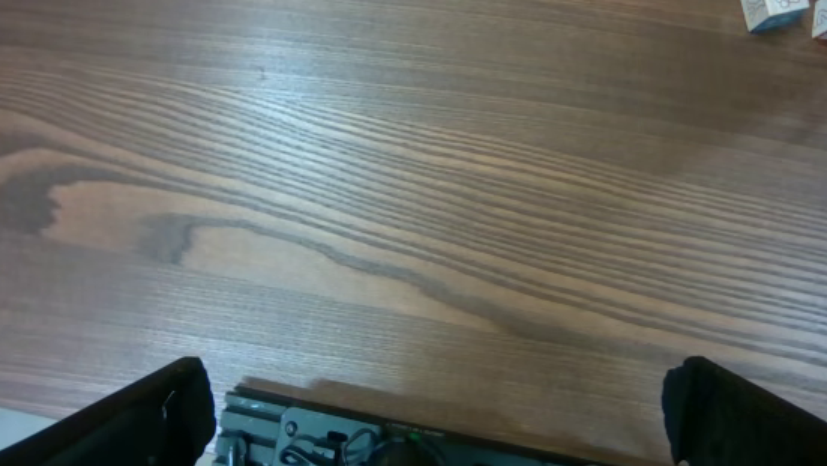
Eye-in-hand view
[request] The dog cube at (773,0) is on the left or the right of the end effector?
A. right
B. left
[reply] A
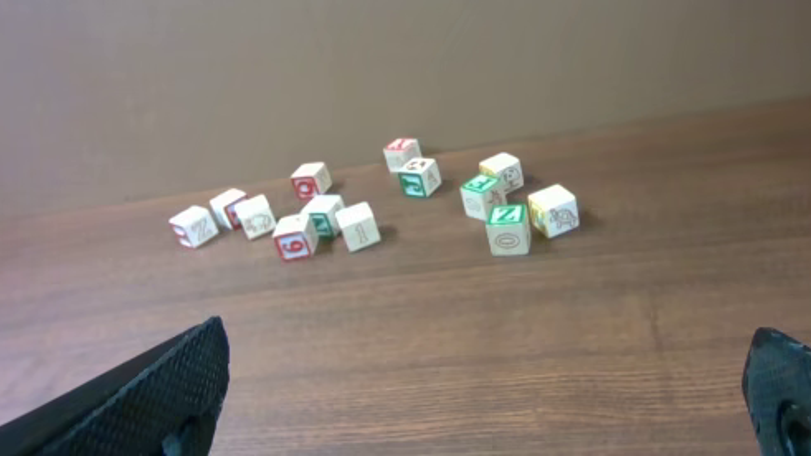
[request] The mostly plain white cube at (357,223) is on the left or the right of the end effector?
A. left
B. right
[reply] A
